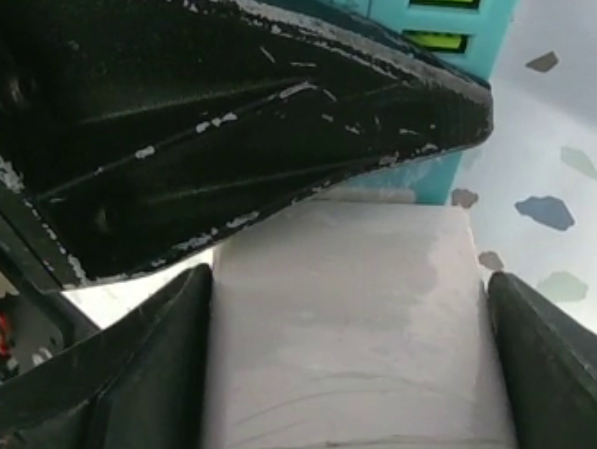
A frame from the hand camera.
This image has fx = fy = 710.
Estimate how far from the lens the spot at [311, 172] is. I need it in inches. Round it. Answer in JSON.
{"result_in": 5}
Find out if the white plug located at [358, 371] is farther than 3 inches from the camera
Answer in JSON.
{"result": true}
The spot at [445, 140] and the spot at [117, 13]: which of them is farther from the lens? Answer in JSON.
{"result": "spot at [445, 140]"}
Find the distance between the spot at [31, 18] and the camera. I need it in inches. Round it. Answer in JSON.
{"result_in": 4}
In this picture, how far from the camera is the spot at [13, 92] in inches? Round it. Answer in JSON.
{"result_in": 4}
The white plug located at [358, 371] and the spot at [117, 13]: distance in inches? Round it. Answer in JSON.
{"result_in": 3}
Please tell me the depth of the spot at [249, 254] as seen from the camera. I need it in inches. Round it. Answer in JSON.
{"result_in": 5}
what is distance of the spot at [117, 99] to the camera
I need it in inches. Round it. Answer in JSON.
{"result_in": 5}
